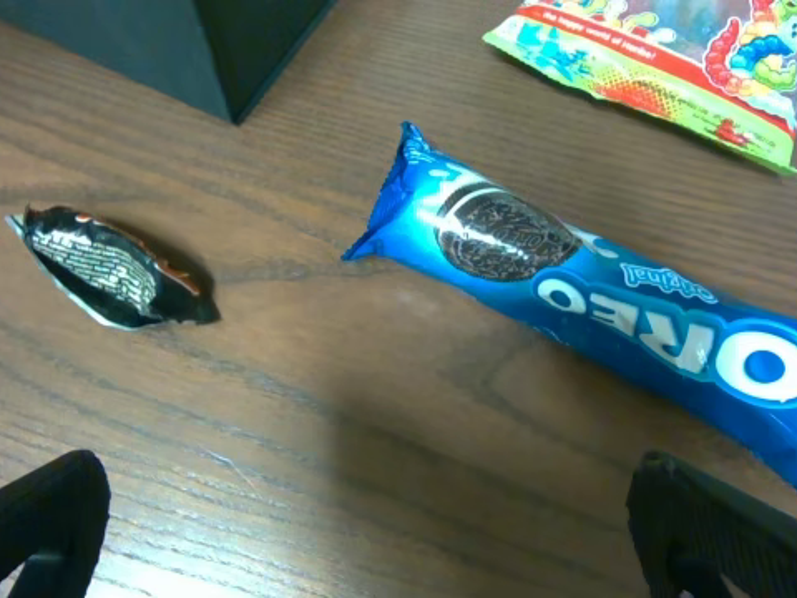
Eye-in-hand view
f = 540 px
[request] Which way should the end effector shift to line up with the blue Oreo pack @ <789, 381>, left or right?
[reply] Hmm, right.
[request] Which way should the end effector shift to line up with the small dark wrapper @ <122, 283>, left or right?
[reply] Hmm, left.
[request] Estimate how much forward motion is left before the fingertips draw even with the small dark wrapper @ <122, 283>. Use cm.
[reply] Around 10.2 cm to go.
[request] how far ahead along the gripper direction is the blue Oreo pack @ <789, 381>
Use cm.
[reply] Around 6.6 cm forward.
